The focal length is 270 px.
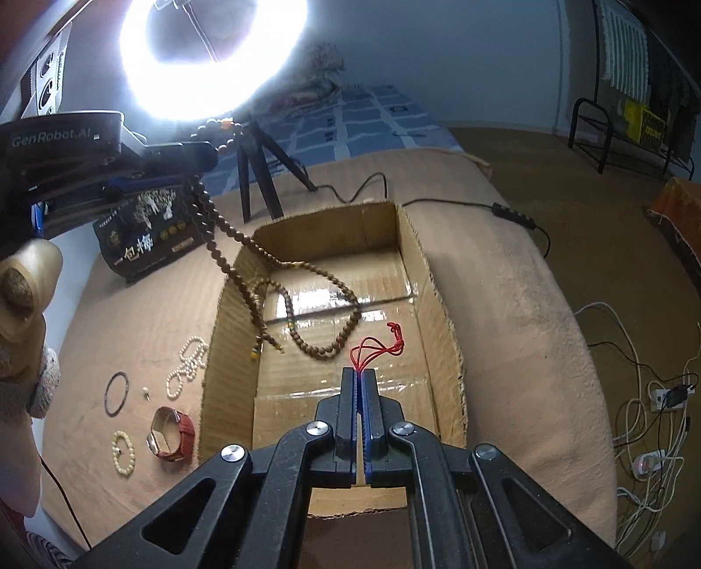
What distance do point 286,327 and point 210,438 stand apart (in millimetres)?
134

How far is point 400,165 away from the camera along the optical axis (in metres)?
0.433

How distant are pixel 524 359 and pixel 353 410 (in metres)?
0.190

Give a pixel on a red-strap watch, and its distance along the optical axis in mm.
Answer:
(171, 438), 217 mm

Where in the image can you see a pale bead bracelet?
[123,453]

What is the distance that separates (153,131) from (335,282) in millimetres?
1133

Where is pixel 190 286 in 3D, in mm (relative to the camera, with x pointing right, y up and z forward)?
(-243, 26, 352)

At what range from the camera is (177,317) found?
32.0 cm

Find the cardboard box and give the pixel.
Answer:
(421, 258)

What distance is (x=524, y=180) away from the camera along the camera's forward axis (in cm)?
89.9

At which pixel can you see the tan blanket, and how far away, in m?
(504, 307), 0.236 m

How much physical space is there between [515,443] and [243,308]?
0.893 feet

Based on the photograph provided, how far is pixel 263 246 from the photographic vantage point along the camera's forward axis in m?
0.289

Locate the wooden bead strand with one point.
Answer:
(246, 245)

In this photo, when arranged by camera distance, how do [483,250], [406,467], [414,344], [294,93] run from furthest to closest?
[294,93] > [483,250] > [414,344] > [406,467]

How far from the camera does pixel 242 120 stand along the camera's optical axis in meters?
0.267

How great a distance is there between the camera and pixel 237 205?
0.466 m

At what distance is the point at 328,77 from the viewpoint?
74.1cm

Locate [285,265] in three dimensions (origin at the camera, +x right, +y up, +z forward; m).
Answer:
(-0.081, 0.045, 0.311)

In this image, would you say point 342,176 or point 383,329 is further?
point 342,176

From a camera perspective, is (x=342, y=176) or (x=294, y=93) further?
(x=294, y=93)

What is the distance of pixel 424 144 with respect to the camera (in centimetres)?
49.6

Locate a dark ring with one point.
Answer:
(116, 393)
